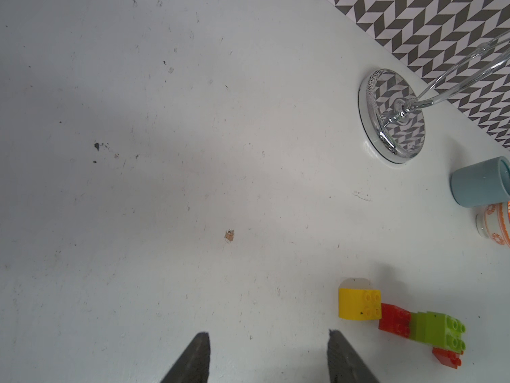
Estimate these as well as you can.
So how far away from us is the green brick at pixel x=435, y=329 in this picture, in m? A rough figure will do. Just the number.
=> 0.26
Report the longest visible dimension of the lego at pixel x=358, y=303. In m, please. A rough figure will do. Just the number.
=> 0.05
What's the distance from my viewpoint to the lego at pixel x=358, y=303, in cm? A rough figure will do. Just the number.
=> 27
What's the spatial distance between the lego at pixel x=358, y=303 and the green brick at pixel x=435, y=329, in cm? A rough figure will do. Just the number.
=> 9
